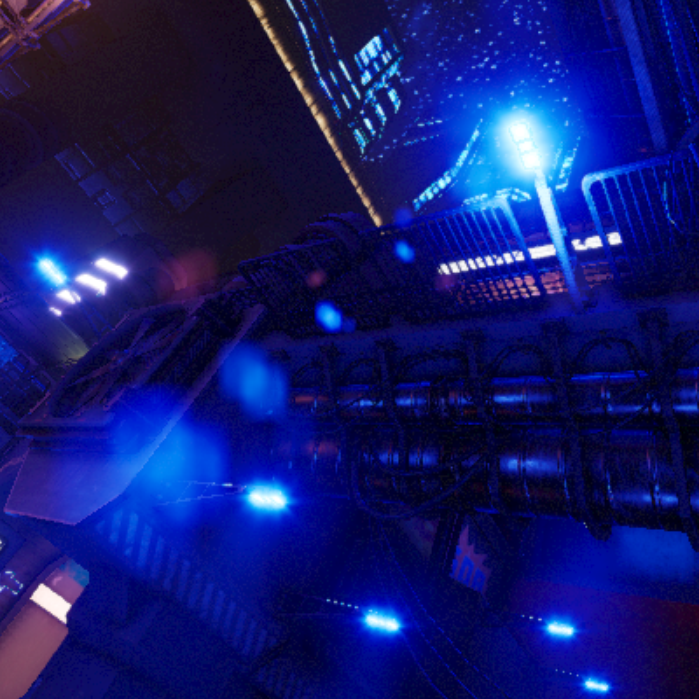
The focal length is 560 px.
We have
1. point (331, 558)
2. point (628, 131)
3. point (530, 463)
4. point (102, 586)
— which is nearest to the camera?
point (530, 463)

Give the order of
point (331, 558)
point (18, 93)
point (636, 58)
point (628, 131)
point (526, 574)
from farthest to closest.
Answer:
point (18, 93), point (526, 574), point (331, 558), point (628, 131), point (636, 58)

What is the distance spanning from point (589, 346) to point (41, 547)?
28.6 metres

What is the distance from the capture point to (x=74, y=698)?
1231 cm

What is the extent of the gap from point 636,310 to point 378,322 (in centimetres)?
498

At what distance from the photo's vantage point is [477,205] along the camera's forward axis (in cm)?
853

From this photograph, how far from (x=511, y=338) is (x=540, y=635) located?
2113cm

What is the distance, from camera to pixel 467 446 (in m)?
11.0

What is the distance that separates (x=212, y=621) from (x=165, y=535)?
2.72 meters

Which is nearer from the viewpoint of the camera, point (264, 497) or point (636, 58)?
point (636, 58)

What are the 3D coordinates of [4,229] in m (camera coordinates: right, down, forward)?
(-47.67, -17.03, 78.04)

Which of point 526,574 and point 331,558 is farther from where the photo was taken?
point 526,574

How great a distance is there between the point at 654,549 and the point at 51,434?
25275mm

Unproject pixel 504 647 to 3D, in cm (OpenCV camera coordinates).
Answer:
(604, 1129, 2300)

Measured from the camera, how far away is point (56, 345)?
27.6m

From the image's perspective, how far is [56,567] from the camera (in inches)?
1153

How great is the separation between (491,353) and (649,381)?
2.77 meters

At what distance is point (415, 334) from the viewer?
10939 millimetres

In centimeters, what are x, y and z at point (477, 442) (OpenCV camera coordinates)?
(247, 171, 1087)

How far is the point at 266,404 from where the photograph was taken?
45.8ft

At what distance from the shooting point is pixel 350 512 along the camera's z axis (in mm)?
18606

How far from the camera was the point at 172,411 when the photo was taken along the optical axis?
41.3 feet
